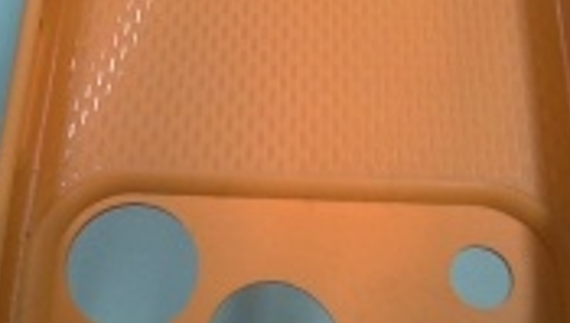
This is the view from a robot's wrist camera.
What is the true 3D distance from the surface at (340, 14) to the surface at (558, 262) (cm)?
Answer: 4.1
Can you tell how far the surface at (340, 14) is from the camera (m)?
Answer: 0.094
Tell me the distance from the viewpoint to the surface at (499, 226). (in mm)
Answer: 85
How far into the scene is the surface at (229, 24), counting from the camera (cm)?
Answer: 9.2
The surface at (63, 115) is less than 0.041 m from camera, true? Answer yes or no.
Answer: No
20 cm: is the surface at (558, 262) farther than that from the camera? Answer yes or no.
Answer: No
